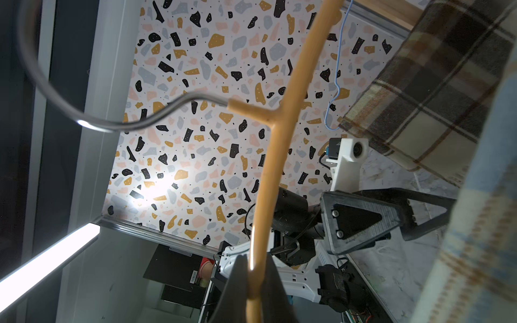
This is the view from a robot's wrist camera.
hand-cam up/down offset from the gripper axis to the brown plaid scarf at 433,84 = 5.8cm up
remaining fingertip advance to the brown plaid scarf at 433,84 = 27.5cm
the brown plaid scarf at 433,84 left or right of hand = right
